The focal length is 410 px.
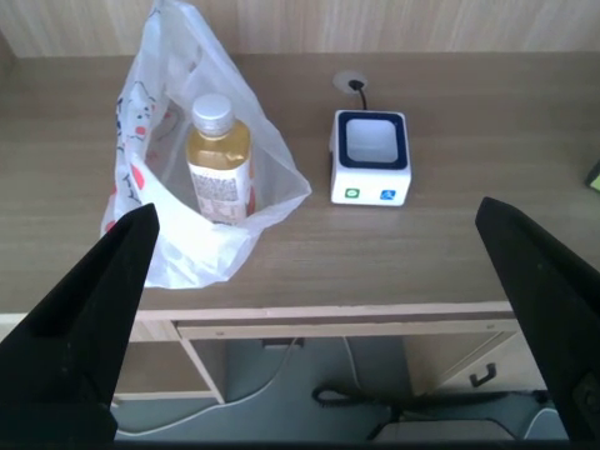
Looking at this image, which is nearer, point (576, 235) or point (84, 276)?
point (84, 276)

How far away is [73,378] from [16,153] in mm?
616

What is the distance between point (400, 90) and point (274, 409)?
31.24 inches

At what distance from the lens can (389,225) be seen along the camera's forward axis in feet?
1.736

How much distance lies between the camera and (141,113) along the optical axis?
414 millimetres

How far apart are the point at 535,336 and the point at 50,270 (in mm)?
498

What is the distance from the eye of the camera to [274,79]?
0.680m

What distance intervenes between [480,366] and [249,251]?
0.543 meters

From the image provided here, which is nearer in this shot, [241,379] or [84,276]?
[84,276]

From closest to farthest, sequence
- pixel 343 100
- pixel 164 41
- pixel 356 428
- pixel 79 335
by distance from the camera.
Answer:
pixel 79 335, pixel 164 41, pixel 343 100, pixel 356 428

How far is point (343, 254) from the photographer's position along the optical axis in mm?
501

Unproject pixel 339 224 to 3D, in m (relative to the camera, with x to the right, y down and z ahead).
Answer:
(0.046, 0.001, 0.526)

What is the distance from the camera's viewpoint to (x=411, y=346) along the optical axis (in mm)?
1096

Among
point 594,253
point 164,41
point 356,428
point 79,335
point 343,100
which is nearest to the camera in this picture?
point 79,335

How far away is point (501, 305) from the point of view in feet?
1.579

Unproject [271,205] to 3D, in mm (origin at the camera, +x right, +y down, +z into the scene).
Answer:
(-35, -22, 502)

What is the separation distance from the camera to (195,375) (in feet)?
3.193

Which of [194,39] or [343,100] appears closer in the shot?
[194,39]

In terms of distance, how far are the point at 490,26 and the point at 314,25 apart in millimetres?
286

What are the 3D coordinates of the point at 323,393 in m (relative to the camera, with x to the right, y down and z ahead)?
(0.055, 0.429, 1.071)

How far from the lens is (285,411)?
40.96 inches

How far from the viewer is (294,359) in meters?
1.117

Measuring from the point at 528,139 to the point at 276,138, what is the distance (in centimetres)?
37.0
